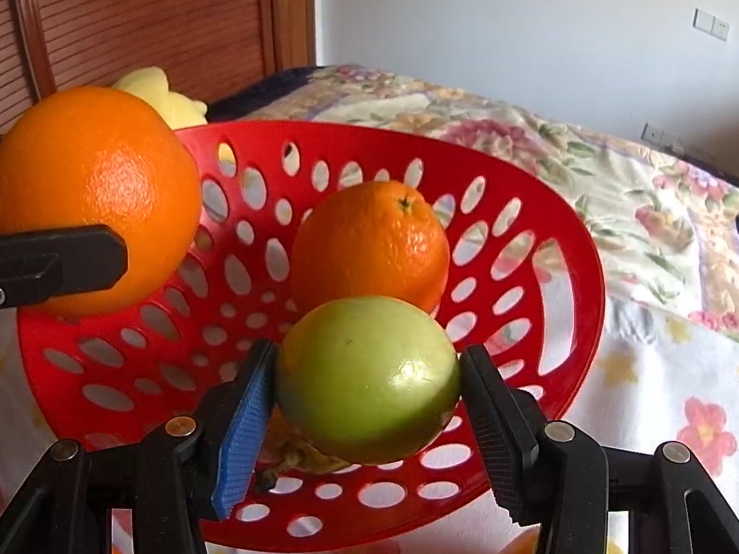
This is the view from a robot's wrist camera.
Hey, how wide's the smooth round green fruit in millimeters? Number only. 48
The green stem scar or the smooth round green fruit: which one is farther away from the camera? green stem scar
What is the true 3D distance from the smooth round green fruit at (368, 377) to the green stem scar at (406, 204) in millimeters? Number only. 96
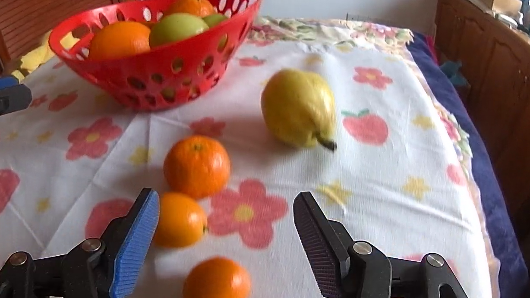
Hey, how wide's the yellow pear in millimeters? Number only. 58
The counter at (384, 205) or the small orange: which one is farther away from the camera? counter
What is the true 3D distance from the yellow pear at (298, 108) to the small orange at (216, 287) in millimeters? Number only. 129
